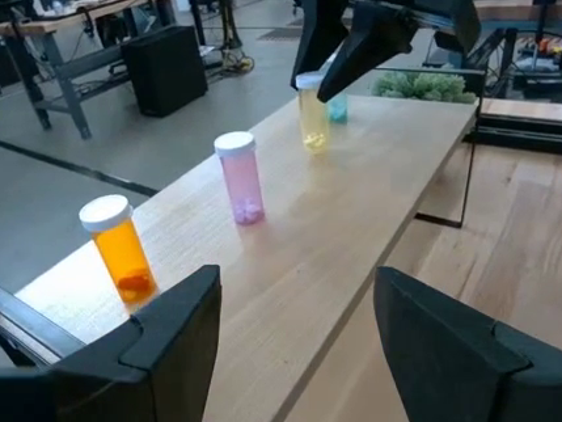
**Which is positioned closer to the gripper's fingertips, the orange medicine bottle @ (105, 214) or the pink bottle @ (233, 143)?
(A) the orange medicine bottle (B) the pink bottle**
A

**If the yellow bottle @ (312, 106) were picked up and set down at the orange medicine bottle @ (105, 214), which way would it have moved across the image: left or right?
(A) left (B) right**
A

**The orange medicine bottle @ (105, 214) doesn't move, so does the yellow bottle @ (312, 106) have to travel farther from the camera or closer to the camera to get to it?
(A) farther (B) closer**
B

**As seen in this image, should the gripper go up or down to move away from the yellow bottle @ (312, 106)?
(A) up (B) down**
B

